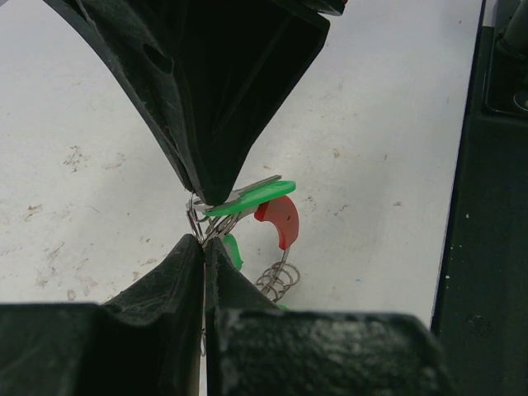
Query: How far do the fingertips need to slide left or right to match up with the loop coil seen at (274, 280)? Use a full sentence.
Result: Measured left/right from the fingertips, the loop coil seen at (274, 280) sits 50 millimeters to the right.
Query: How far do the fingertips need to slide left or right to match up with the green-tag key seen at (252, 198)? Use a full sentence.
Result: Measured left/right from the fingertips, the green-tag key seen at (252, 198) sits 21 millimeters to the right.
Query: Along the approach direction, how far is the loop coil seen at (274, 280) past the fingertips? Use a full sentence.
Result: Depth-wise, along the approach, the loop coil seen at (274, 280) lies in front of the fingers by 47 millimeters.
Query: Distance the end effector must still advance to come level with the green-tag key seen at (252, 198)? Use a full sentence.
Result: To be level with the green-tag key seen at (252, 198), the gripper must still advance 24 millimeters.
